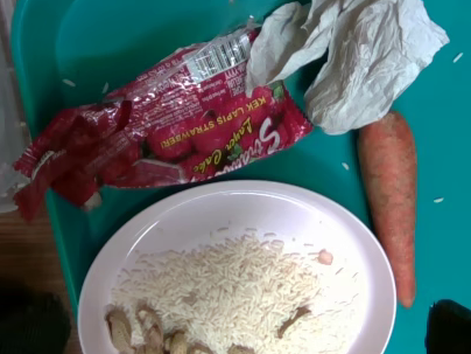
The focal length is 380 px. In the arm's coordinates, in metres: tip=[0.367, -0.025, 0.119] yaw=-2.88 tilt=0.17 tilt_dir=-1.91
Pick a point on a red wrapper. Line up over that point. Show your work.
Red wrapper: pixel (175, 130)
Spot straight below the gripper: (226, 184)
Error right in the image ≈ -0.025 m
Error up in the image ≈ 0.028 m
Image right, in the arm's axes = (cos(yaw), sin(yaw)) = (cos(-2.88), sin(-2.88)) = (-0.966, -0.259)
Image up, in the arm's axes = (-sin(yaw), cos(yaw)) = (0.259, -0.966)
Move = error right · image right + error up · image up = -0.025 · (-0.966, -0.259) + 0.028 · (0.259, -0.966) = (0.031, -0.021) m
New position = tip + move = (0.367, -0.025) + (0.031, -0.021) = (0.398, -0.046) m
Distance to move = √(0.031² + (-0.021)²) = 0.037 m
Lined up before the move (within 0.02 m)? 0.037 ≥ 0.02, so no
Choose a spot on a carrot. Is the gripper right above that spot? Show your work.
Carrot: pixel (385, 137)
Spot straight below the gripper: (226, 184)
Error right in the image ≈ 0.079 m
Error up in the image ≈ 0.024 m
Image right, in the arm's axes = (cos(yaw), sin(yaw)) = (cos(-2.88), sin(-2.88)) = (-0.966, -0.259)
Image up, in the arm's axes = (-sin(yaw), cos(yaw)) = (0.259, -0.966)
Move = error right · image right + error up · image up = 0.079 · (-0.966, -0.259) + 0.024 · (0.259, -0.966) = (-0.070, -0.044) m
New position = tip + move = (0.367, -0.025) + (-0.070, -0.044) = (0.297, -0.069) m
Distance to move = √((-0.070)² + (-0.044)²) = 0.083 m
Lined up (within 0.02 m)? 0.083 ≥ 0.02, so no
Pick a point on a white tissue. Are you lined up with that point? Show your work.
White tissue: pixel (365, 20)
Spot straight below the gripper: (226, 184)
Error right in the image ≈ 0.050 m
Error up in the image ≈ 0.076 m
Image right, in the arm's axes = (cos(yaw), sin(yaw)) = (cos(-2.88), sin(-2.88)) = (-0.966, -0.259)
Image up, in the arm's axes = (-sin(yaw), cos(yaw)) = (0.259, -0.966)
Move = error right · image right + error up · image up = 0.050 · (-0.966, -0.259) + 0.076 · (0.259, -0.966) = (-0.029, -0.086) m
New position = tip + move = (0.367, -0.025) + (-0.029, -0.086) = (0.338, -0.111) m
Distance to move = √((-0.029)² + (-0.086)²) = 0.091 m
Lined up (within 0.02 m)? 0.091 ≥ 0.02, so no
